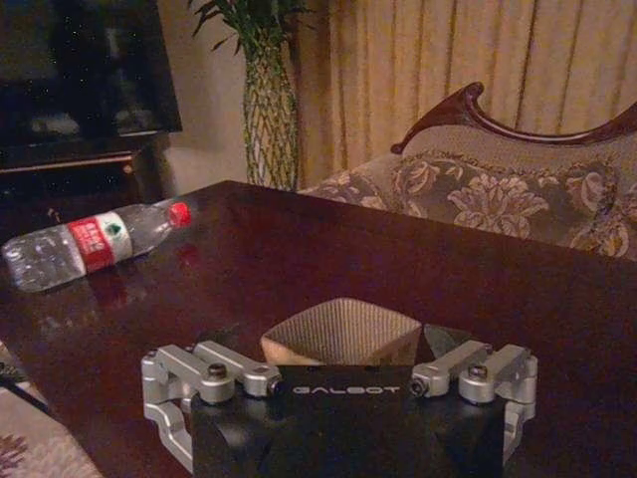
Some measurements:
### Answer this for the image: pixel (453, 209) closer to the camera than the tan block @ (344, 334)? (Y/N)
N

